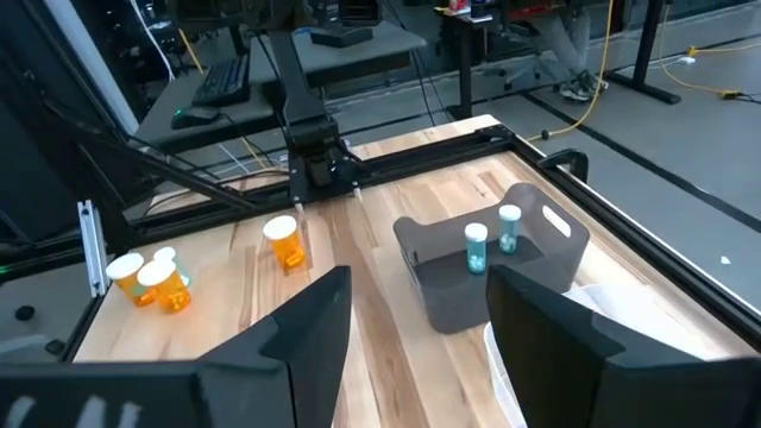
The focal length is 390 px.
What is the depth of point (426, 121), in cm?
282.1
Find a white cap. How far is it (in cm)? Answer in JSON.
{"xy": [127, 263], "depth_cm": 51.6}
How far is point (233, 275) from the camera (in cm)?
56.4
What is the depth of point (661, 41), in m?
3.373
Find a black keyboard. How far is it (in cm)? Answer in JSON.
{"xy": [222, 90], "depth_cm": 102.4}
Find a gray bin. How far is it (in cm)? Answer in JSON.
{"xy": [545, 259], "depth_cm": 39.4}
